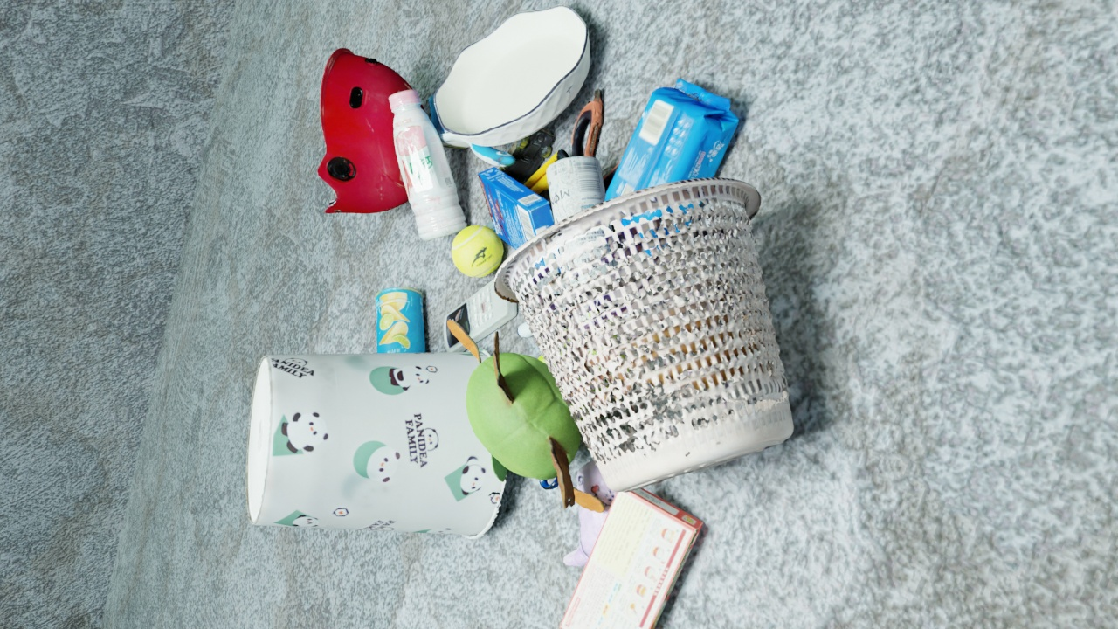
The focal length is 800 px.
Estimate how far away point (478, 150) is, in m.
1.012
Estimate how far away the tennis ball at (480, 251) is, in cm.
100.8
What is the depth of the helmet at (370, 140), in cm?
116.1
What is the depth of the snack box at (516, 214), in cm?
91.5
